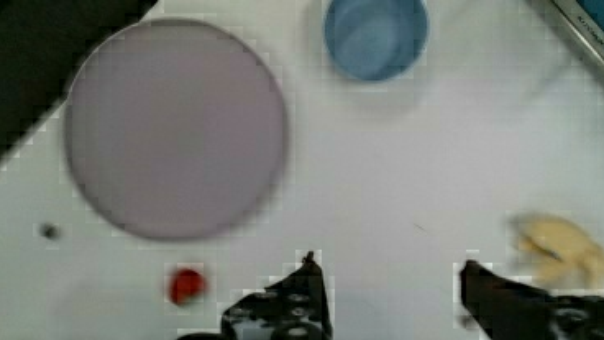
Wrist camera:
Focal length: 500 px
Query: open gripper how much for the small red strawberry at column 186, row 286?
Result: I'd estimate 3.8 cm.
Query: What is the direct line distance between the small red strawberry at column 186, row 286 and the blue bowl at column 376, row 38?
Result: It's about 33.1 cm.
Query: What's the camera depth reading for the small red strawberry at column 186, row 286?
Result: About 53.5 cm from the camera.
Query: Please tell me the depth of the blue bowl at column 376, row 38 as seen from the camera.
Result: Its depth is about 53.7 cm.
